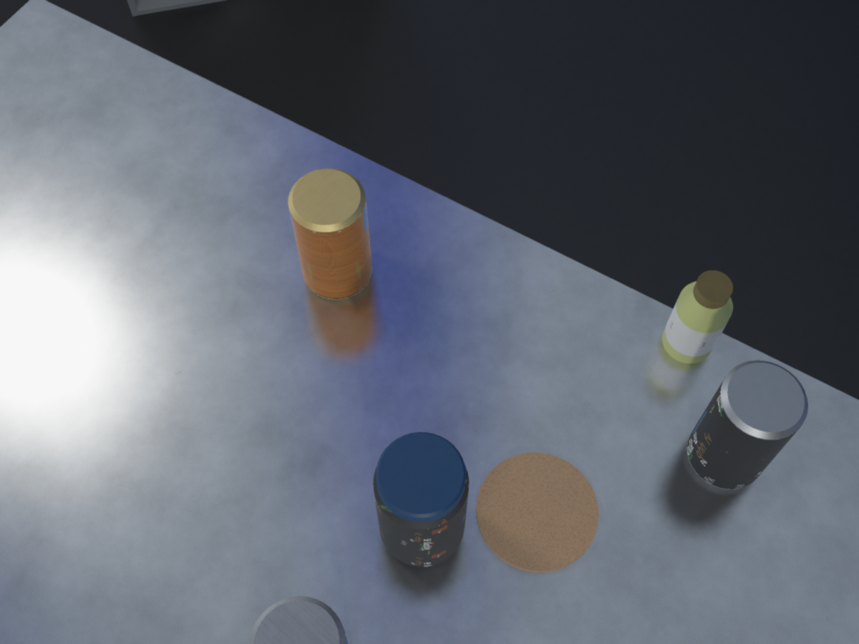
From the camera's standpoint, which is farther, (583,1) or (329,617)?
(583,1)

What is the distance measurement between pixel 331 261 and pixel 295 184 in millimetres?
73

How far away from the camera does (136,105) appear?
105.3 centimetres

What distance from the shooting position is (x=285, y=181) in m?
1.007

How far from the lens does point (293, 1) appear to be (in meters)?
2.216

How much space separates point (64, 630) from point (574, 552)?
0.414 m

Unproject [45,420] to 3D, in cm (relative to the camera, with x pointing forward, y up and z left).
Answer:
(88.3, -8.7, 33.9)

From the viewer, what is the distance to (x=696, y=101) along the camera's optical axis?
2080 mm

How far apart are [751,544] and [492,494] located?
0.717 feet

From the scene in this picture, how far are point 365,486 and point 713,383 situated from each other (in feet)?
1.065

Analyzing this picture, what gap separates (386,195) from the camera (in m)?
0.998

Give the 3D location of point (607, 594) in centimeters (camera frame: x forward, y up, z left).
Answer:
(81.0, -22.1, -14.4)

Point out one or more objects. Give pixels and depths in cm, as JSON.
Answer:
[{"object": "can", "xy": [331, 232], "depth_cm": 83.9}, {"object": "jar", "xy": [421, 498], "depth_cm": 71.4}]

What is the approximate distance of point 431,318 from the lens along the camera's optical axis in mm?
932

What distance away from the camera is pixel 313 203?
84.5 centimetres

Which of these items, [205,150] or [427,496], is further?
[205,150]

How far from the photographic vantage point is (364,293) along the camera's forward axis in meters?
0.944

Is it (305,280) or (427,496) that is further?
(305,280)
